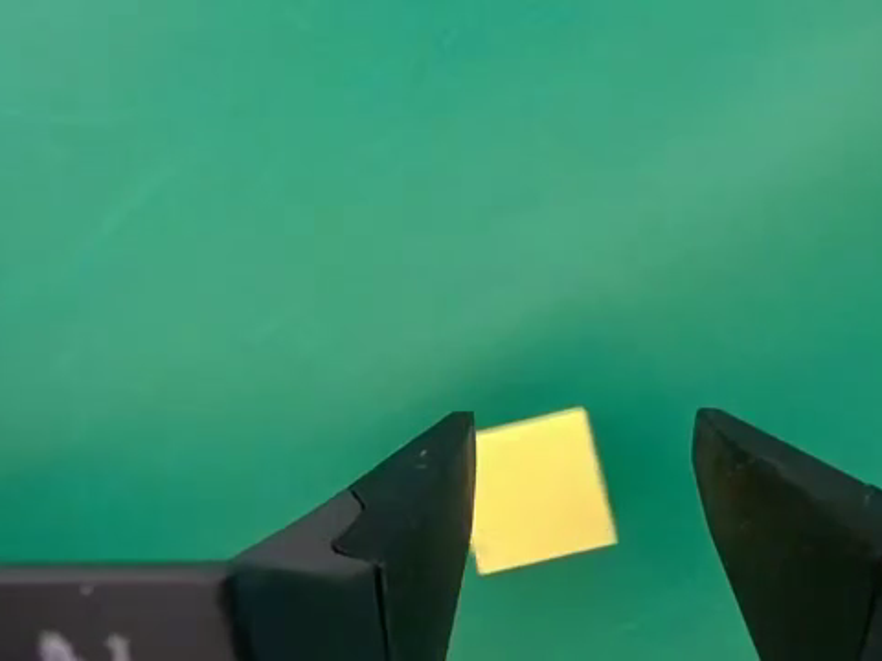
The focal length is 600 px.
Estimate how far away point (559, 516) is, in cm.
13.1
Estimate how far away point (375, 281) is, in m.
0.145
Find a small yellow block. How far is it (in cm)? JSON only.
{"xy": [542, 504], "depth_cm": 13.1}
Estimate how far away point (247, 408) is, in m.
0.144
